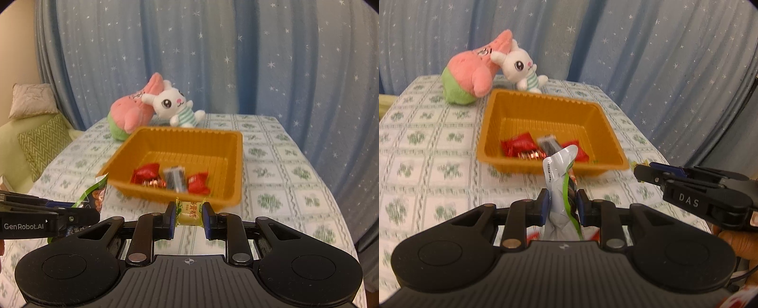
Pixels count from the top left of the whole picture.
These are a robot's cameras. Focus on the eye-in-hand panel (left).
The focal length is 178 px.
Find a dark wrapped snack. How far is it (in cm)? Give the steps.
Pixel: (175, 179)
Opposite edges: (165, 182), (186, 178)
Span in pixels = sqrt((186 - 165)^2 + (182 - 178)^2) = 21 px
Actual span ≈ 4.3 cm
Distance = focal length * actual span / span in pixels = 178 * 4.3 / 21 = 36.4 cm
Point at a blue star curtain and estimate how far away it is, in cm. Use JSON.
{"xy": [213, 59], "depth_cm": 59.6}
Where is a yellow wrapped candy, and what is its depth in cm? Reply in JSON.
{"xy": [188, 211], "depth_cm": 13.2}
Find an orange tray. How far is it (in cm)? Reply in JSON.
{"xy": [237, 151], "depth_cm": 34.2}
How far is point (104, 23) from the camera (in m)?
0.649
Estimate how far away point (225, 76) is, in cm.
60.2
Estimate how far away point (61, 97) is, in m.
1.060
